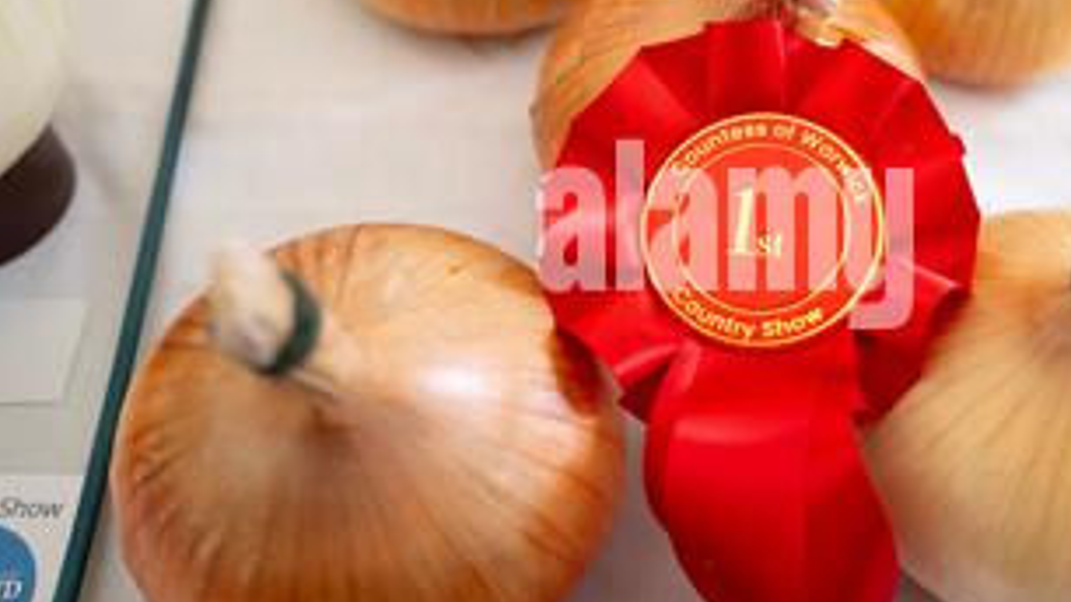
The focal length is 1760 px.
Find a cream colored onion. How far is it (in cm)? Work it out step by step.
Location: (365, 467)
Opposite edges: (134, 575), (589, 362)
Apparent size = sqrt((589 - 134)^2 + (575 - 362)^2) = 502 px
Physical size: about 9.2 cm
Depth = focal length * physical size / apparent size = 1760 * 9.2 / 502 = 32.3 cm
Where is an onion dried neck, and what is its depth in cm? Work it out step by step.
Location: (274, 323)
Opposite edges: (215, 267), (341, 383)
Apparent size = sqrt((341 - 215)^2 + (383 - 267)^2) = 171 px
Physical size: about 2.8 cm
Depth = focal length * physical size / apparent size = 1760 * 2.8 / 171 = 28.8 cm
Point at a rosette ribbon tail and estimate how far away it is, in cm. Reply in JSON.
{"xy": [778, 509], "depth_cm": 34.9}
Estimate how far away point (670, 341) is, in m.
0.357
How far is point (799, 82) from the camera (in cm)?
37.0
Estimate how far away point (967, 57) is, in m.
0.435
